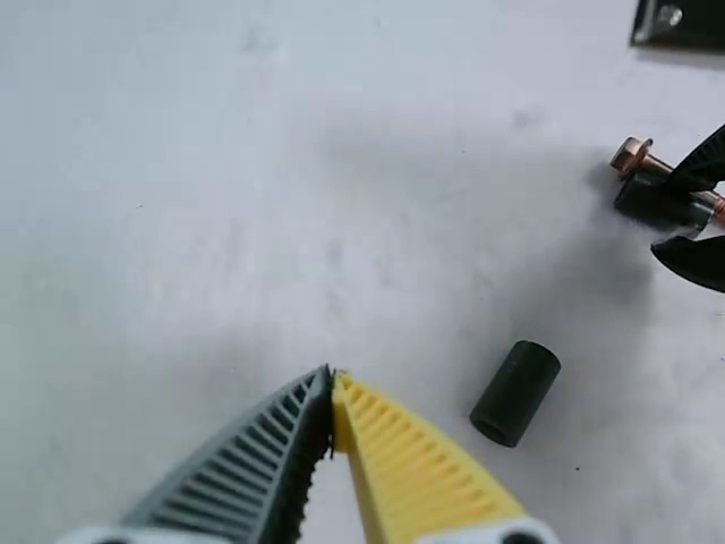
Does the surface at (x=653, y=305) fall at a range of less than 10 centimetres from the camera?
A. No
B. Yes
A
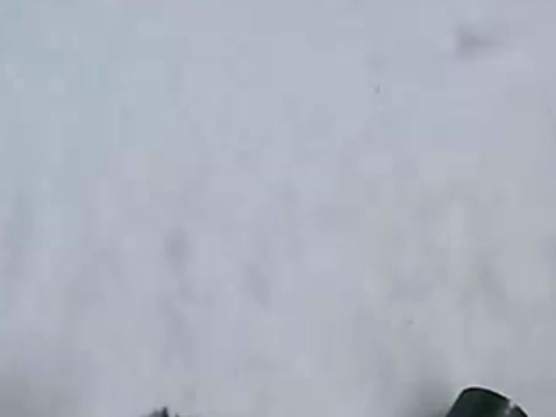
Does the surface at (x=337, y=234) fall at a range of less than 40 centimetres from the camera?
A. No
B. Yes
B
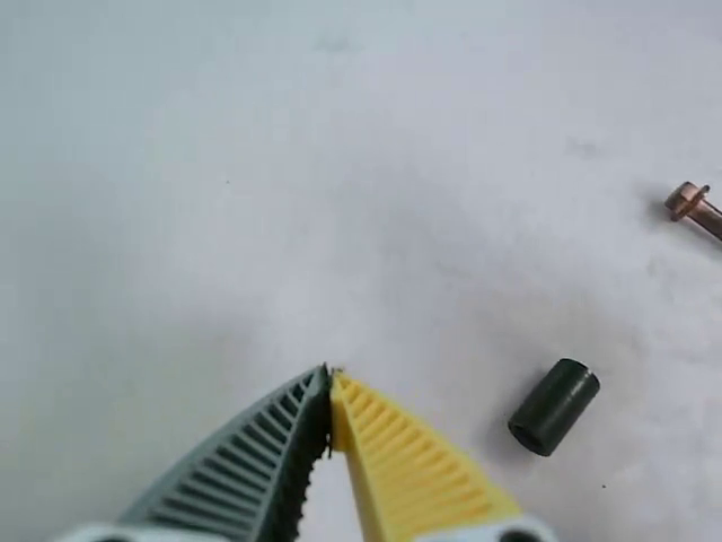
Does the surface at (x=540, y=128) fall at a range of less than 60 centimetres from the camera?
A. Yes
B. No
A
